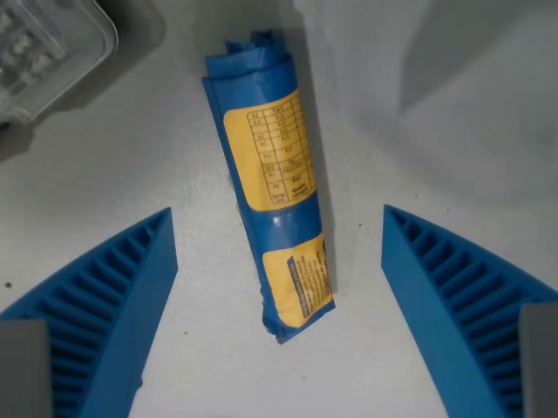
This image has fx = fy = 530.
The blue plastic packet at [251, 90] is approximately four centimetres in width.
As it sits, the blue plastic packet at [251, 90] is three centimetres tall.
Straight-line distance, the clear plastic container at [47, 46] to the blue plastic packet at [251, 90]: eight centimetres.
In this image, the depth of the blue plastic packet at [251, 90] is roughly twenty-two centimetres.
